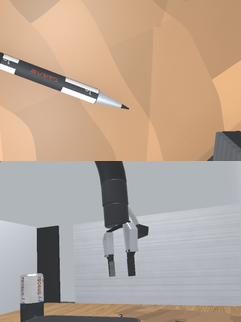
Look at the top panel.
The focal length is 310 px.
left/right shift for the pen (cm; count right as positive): -1.3
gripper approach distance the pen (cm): 10.3
